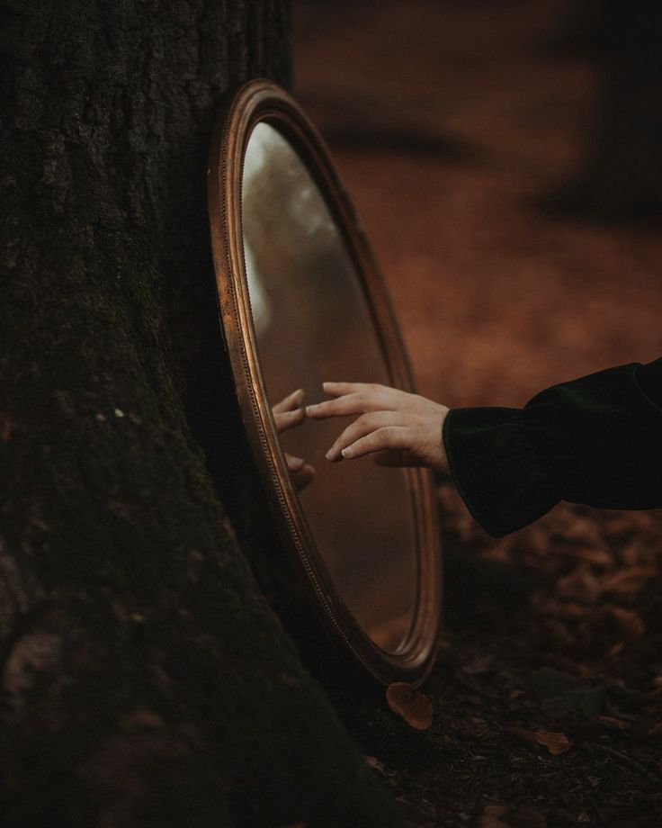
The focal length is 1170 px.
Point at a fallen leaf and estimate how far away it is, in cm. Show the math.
Position in the image: (409, 705)
Edge pixels: (389, 684), (430, 724)
Apparent span = √((430 - 389)² + (724 - 684)²) = 57 px
Real span ≈ 6.3 cm
Depth = focal length × real span / apparent span = 1170 × 6.3 / 57 = 129.3 cm
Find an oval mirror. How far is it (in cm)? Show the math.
Position in the image: (303, 346)
Edge pixels: (245, 85), (398, 679)
Apparent span = √((398 - 245)² + (679 - 85)²) = 613 px
Real span ≈ 73.4 cm
Depth = focal length × real span / apparent span = 1170 × 73.4 / 613 = 140.1 cm
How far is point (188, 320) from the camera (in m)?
1.294
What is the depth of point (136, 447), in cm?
108.8
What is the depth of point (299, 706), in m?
1.044
